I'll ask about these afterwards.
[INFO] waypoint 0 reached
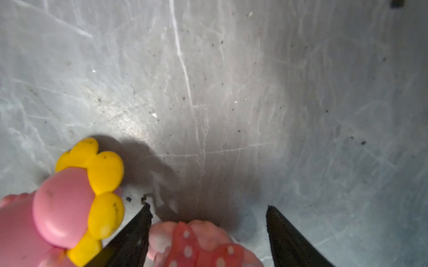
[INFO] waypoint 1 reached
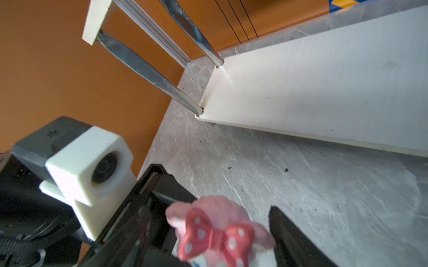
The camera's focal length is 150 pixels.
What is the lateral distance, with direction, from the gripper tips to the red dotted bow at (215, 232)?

5mm to the right

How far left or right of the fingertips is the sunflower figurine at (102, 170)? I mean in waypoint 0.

52mm to the left

